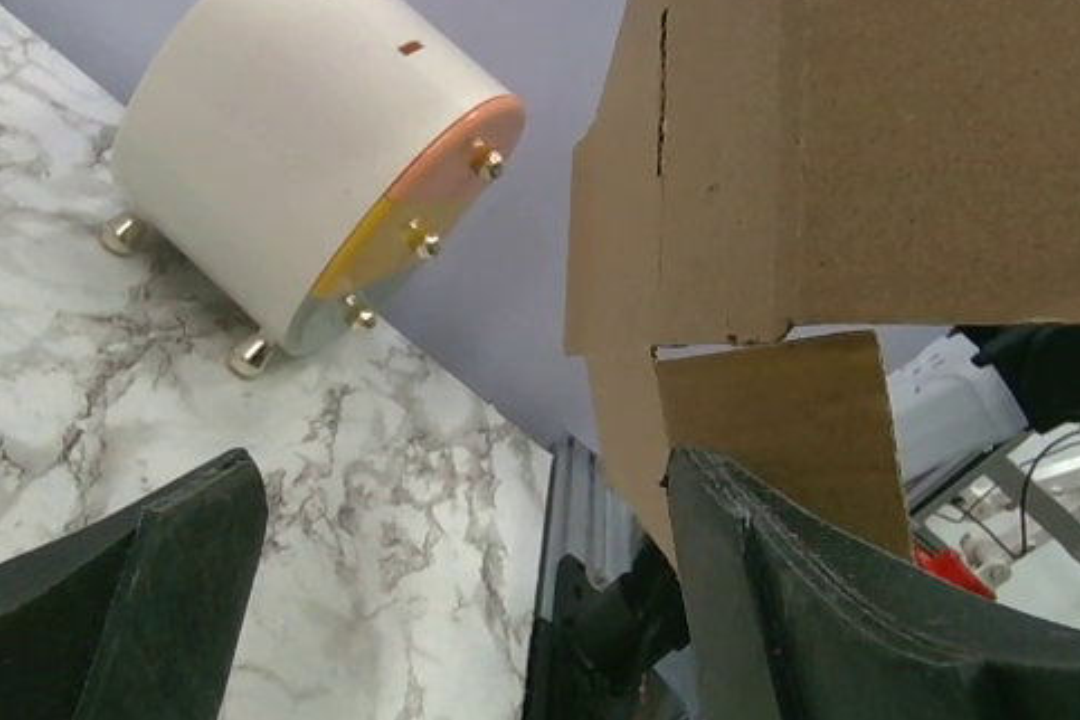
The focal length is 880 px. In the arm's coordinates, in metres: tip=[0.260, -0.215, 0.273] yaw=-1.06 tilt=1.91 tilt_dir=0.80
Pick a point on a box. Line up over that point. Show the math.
Box: pixel (908, 92)
Spot straight below the gripper: below the picture
Offset right in the picture ~ 0.012 m
Offset up in the picture ~ -0.002 m
Picture right, in the arm's axes = (cos(yaw), sin(yaw)) = (cos(-1.06), sin(-1.06)) = (0.489, -0.872)
Picture up, in the arm's axes = (-sin(yaw), cos(yaw)) = (0.872, 0.489)
Move = offset right * picture right + offset up * picture up = 0.012 * (0.489, -0.872) + (-0.002) * (0.872, 0.489) = (0.004, -0.011) m
New position = tip + move = (0.260, -0.215) + (0.004, -0.011) = (0.264, -0.226) m
Distance to move = sqrt(0.004**2 + (-0.011)**2) = 0.012 m
Already lined up (within 0.02 m)? 0.012 < 0.02, so yes
